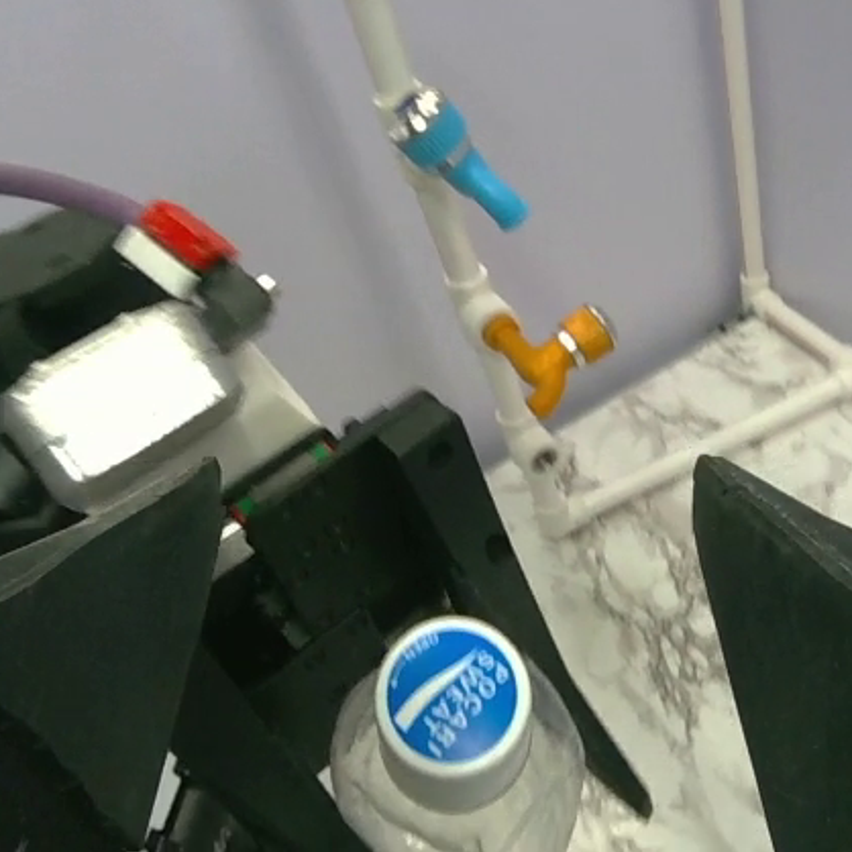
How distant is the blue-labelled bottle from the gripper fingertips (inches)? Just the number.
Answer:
1.9
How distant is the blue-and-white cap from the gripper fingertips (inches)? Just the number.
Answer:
1.6
